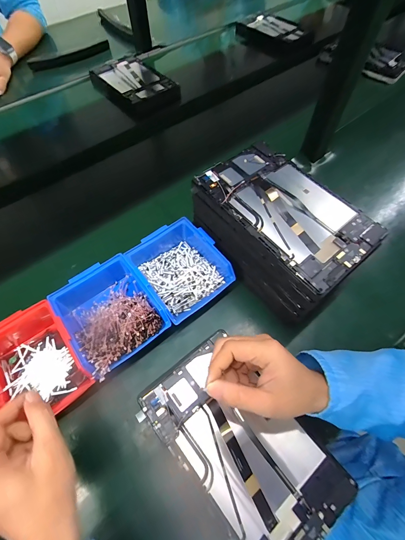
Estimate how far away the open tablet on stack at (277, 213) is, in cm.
37.2
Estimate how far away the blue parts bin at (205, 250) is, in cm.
43.0
